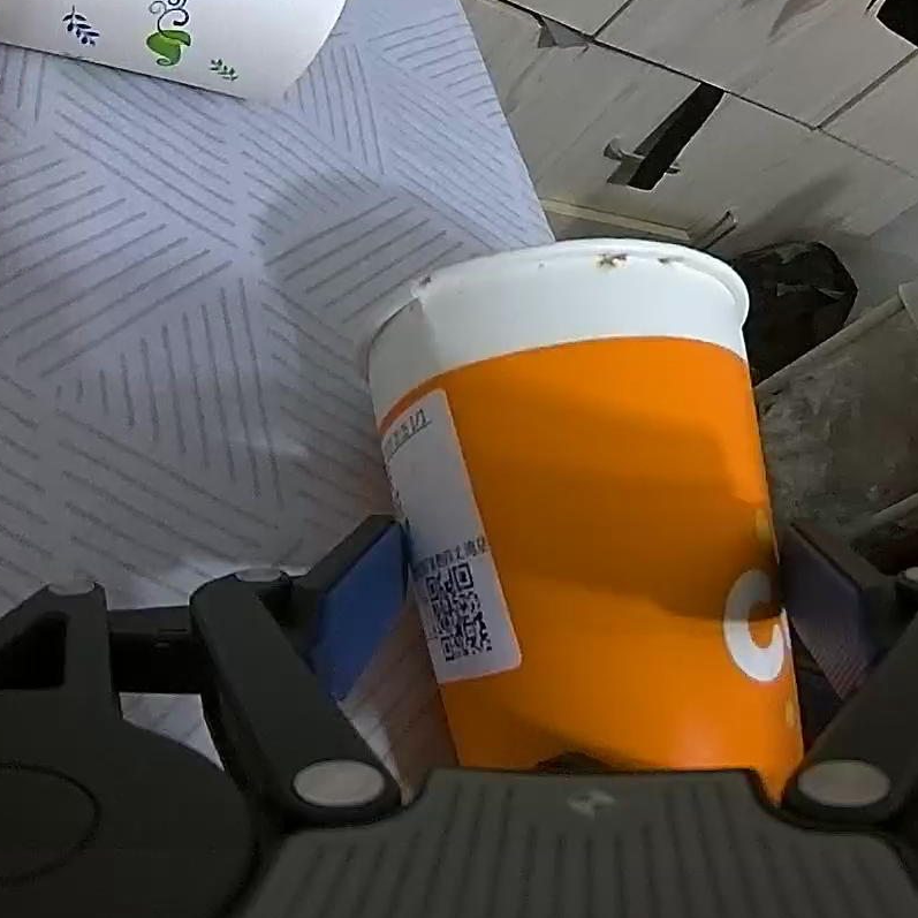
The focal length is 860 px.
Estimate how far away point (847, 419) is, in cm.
91.0
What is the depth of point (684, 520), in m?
0.13
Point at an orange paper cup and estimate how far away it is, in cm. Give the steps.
Pixel: (564, 400)
Edge pixels: (410, 550), (770, 506)
Span in pixels = √((770 - 410)² + (550 - 506)²) = 363 px
True span ≈ 6.1 cm
Depth = focal length × true span / span in pixels = 860 × 6.1 / 363 = 14.5 cm
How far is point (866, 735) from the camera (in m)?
0.07
